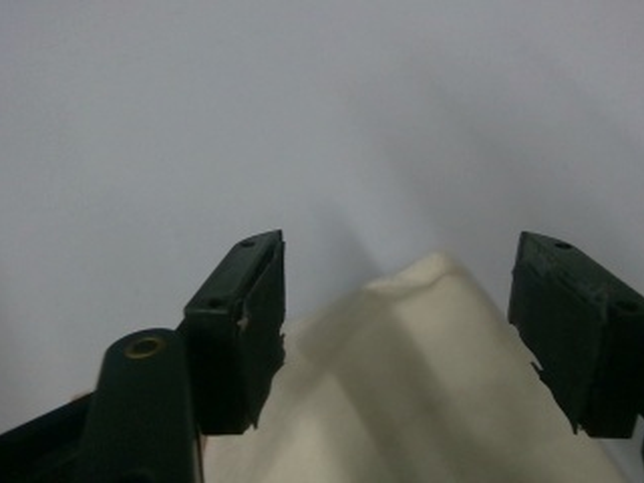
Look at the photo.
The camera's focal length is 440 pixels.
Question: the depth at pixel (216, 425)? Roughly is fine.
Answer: 7cm

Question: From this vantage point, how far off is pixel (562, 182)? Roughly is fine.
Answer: 13cm

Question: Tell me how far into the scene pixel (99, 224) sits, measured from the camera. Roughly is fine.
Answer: 16cm

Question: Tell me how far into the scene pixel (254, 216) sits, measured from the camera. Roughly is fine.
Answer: 15cm

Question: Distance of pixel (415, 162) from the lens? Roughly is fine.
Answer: 15cm

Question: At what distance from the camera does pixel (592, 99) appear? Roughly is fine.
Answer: 14cm

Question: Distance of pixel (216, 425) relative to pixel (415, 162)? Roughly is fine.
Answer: 11cm

